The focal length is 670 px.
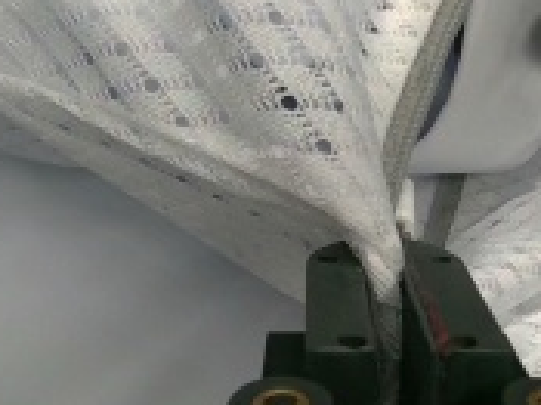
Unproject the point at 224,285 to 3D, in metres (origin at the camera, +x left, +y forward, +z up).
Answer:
(0.012, 0.173, -0.022)

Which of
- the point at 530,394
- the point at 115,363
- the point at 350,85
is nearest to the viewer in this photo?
the point at 530,394

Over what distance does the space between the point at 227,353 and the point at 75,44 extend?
0.282 ft

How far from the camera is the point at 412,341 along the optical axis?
8.1cm

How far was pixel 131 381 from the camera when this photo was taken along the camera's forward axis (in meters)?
0.16

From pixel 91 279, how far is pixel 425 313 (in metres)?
0.11

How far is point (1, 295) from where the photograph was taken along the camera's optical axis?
0.554ft

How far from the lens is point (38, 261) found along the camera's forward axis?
6.86 inches

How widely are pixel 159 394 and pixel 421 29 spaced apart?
0.10 meters

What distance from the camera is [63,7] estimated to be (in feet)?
0.35

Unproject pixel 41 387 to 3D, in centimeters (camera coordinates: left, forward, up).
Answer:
(5.4, 15.7, -4.4)

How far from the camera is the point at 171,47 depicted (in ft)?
0.33

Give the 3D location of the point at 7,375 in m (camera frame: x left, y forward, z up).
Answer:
(0.062, 0.159, -0.041)

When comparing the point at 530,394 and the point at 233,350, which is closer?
the point at 530,394

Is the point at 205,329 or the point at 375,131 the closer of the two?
the point at 375,131

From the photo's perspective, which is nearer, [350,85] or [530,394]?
[530,394]

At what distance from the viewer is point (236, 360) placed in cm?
16.2

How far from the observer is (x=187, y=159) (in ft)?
0.33

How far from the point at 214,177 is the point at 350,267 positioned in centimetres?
2.4

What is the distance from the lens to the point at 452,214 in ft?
0.56

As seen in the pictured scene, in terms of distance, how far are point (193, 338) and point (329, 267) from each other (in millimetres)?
82

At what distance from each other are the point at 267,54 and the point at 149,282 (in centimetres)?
9.4

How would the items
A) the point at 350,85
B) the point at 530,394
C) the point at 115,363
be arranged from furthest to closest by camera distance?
1. the point at 115,363
2. the point at 350,85
3. the point at 530,394
